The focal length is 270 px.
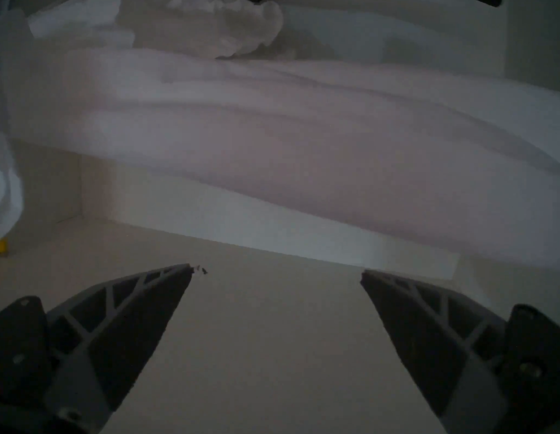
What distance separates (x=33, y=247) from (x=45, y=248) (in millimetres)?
25

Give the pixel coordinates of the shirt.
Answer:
(305, 140)

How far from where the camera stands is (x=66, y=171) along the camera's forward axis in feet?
1.854

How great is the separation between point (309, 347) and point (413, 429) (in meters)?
0.176

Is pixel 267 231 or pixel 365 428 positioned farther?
pixel 267 231

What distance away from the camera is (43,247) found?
0.478m

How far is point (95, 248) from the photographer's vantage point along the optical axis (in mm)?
527

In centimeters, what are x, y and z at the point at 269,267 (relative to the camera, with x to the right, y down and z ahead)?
(-2.2, 11.1, 57.8)

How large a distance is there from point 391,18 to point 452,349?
0.596 m

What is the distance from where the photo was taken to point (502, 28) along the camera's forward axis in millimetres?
416

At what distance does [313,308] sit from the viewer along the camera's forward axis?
48.1 cm

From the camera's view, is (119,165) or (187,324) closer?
(187,324)

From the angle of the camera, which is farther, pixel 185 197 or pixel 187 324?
pixel 185 197

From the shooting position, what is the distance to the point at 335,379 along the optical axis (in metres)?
0.349

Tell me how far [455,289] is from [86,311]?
72.9cm

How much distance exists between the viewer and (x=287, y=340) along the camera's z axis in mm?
402

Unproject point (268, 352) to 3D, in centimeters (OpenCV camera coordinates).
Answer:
(-1.6, 19.5, 37.6)

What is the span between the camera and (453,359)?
6.3cm
